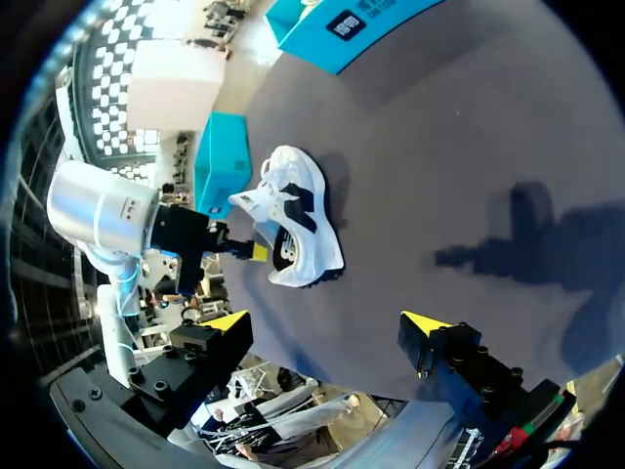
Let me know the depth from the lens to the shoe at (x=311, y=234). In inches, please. Around 13.1 inches
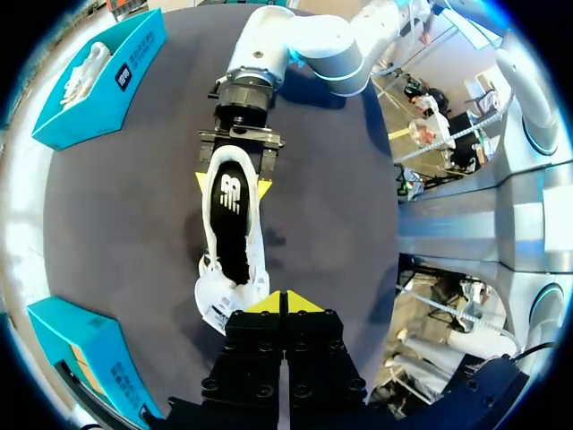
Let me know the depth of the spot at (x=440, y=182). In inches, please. Around 33.9 inches
